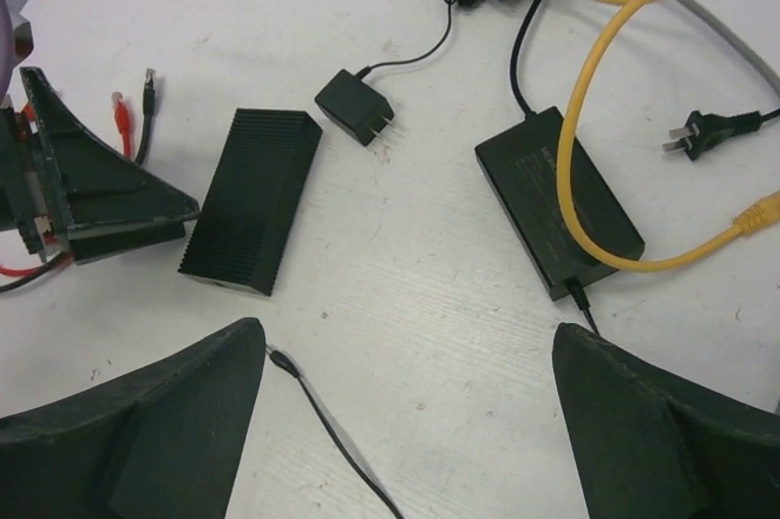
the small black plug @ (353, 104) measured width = 3.6 centimetres
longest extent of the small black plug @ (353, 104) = 5.4 centimetres
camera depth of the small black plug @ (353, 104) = 37.6 centimetres
